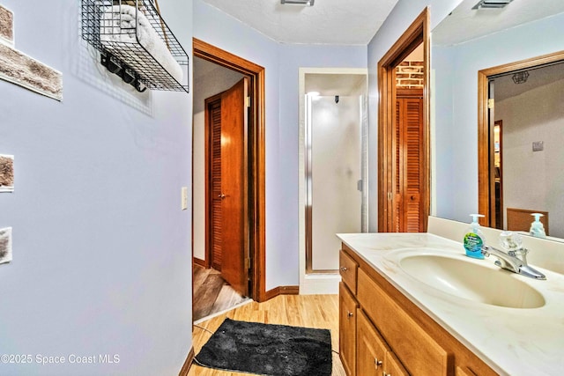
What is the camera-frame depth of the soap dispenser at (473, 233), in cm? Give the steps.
Opposite edges: (473, 213), (474, 258)
True size across the line of sight ~ 18.1 cm
Size in the image = sqrt((474 - 473)**2 + (258 - 213)**2) = 45 px
Focal length ~ 270 px
Distance from the camera = focal length * true size / size in the image = 270 * 18.1 / 45 = 108.6 cm
